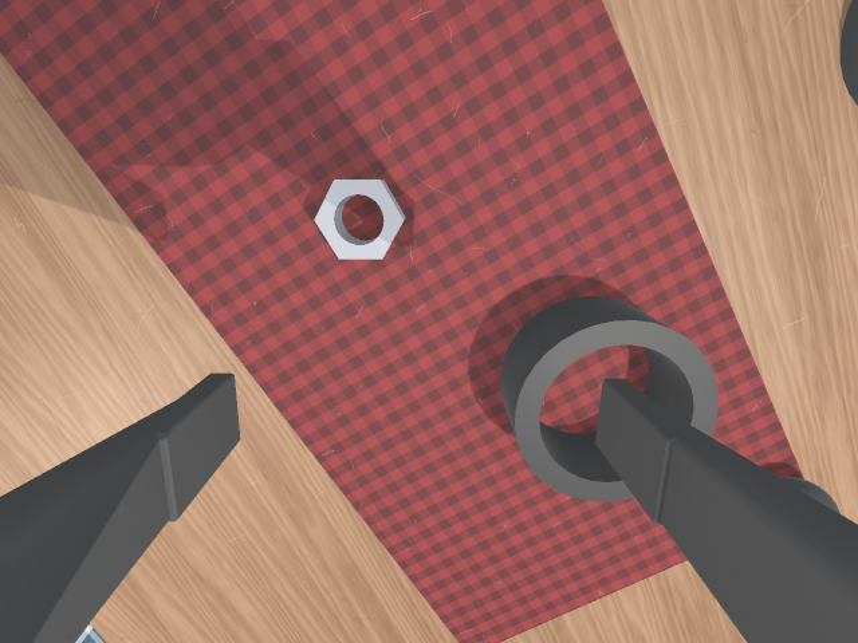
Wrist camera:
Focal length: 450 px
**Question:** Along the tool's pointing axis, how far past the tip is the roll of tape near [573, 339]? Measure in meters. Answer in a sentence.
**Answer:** Projected onto the approach axis, the distance from the fingertips to the roll of tape near [573, 339] comes to 0.089 m.

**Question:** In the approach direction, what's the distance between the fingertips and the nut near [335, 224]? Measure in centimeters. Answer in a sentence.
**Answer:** Along the gripper's pointing direction, the nut near [335, 224] lies ahead of the fingertips by 11.8 cm.

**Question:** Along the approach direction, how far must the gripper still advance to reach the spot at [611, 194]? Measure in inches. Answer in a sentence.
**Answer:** Along where the gripper points, the separation between its tips and the spot at [611, 194] is 5.2 in.

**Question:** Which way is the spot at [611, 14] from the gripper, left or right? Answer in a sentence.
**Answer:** The lateral correction needed for the spot at [611, 14] is to the right.

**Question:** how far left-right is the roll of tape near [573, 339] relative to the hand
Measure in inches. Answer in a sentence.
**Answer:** The left/right gap between the gripper fingers and the roll of tape near [573, 339] measures 2.8 in right.

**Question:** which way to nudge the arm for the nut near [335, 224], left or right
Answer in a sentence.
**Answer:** The side of the gripper that the nut near [335, 224] is on is the left.

